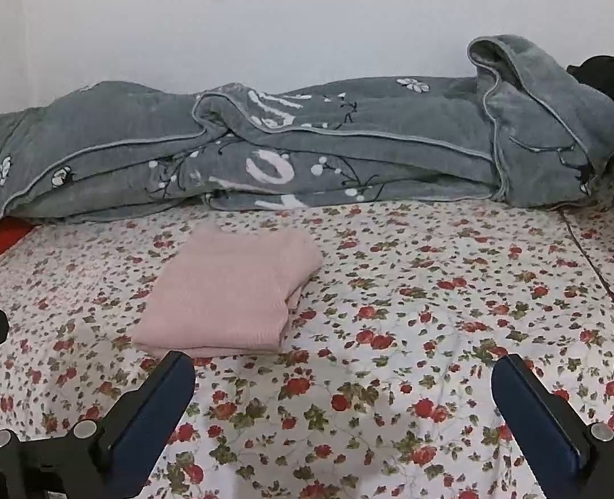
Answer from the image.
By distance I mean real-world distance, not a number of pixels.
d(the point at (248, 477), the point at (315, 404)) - 94 millimeters
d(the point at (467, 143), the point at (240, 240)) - 456 millimeters
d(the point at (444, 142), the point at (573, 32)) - 702 millimeters
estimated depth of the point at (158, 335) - 347 millimeters
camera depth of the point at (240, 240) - 506 millimeters
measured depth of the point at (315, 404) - 300 millimeters
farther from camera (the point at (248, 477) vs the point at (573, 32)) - the point at (573, 32)
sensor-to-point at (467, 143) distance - 600 millimeters
